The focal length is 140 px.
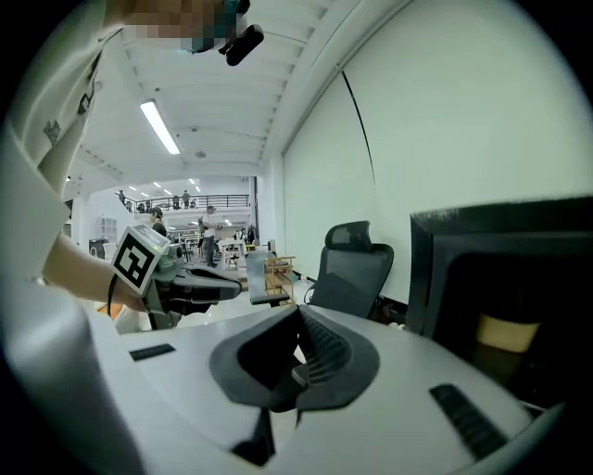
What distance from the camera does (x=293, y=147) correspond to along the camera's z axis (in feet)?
6.370

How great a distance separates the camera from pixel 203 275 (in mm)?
222

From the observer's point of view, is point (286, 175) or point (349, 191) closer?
point (349, 191)

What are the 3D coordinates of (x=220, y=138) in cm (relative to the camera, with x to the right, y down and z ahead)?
(-143.4, -183.7, 209.4)

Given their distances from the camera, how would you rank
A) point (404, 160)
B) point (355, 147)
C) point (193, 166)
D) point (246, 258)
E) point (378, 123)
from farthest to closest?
point (193, 166) → point (246, 258) → point (355, 147) → point (378, 123) → point (404, 160)

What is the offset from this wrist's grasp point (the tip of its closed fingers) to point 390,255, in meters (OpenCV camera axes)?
(0.441, 0.031, 0.484)

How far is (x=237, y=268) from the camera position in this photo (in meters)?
3.172

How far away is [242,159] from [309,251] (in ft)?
9.216

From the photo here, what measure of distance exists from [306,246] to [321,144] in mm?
1178

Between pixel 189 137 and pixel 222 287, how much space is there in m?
3.082

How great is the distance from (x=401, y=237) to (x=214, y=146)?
329.3 centimetres

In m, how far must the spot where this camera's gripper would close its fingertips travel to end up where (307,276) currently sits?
1.744

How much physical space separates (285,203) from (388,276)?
1.992m

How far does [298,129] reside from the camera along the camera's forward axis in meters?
1.722

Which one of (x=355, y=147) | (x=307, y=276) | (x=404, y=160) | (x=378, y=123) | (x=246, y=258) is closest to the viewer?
(x=404, y=160)

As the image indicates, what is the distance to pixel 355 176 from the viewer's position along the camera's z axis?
94.0cm

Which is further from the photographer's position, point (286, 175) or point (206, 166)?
point (206, 166)

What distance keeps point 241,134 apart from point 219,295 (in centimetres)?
289.7

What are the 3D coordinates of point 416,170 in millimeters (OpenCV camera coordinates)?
(588, -337, 538)

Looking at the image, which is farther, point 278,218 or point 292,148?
point 278,218

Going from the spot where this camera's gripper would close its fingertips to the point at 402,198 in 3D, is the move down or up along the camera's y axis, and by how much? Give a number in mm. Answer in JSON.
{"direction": "up", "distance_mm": 266}

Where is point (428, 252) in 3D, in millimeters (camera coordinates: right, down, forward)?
(111, 13, 94)

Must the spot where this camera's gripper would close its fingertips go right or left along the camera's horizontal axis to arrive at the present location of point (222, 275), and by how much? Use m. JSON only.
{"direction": "left", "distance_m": 0.130}

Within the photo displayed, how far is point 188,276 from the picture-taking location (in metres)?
0.180

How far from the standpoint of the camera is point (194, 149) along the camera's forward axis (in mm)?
2193

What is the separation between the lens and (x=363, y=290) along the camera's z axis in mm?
643

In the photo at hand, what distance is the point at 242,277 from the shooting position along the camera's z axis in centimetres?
291.2
